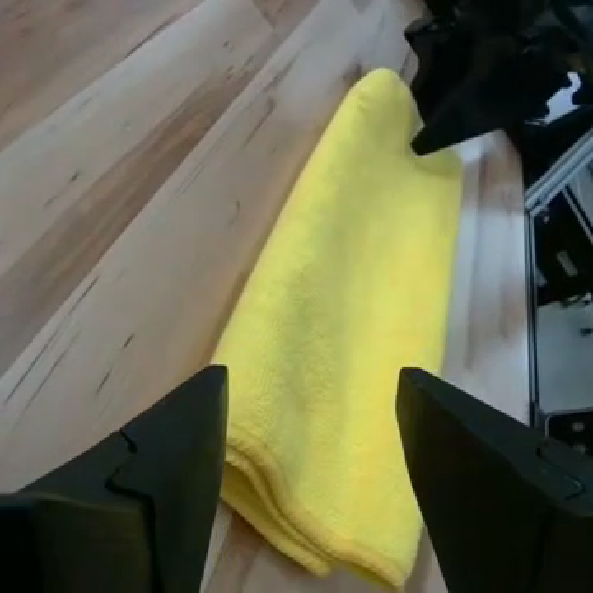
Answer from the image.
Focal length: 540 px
The separation between the fingertips and the yellow microfiber towel at pixel 338,320 measures 152 mm.
